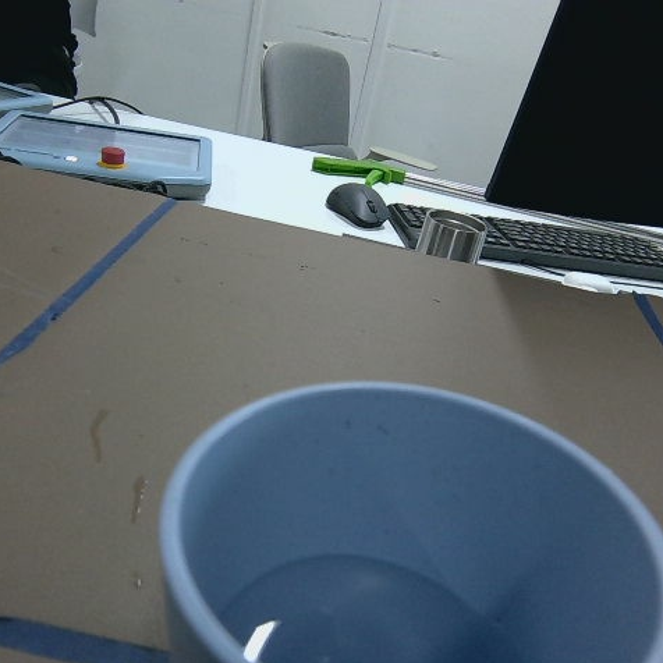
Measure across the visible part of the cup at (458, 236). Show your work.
Real size ≈ 5.5 cm
Edge pixels: (422, 229), (484, 242)
Apparent size = sqrt((484 - 422)^2 + (242 - 229)^2) = 63 px
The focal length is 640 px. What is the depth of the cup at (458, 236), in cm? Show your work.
Depth = focal length * real size / apparent size = 640 * 5.5 / 63 = 55.9 cm
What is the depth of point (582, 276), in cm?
82.9
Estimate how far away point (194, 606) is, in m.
0.143
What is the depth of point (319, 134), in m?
1.682
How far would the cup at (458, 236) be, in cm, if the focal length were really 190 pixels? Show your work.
Depth = focal length * real size / apparent size = 190 * 5.5 / 63 = 16.6 cm
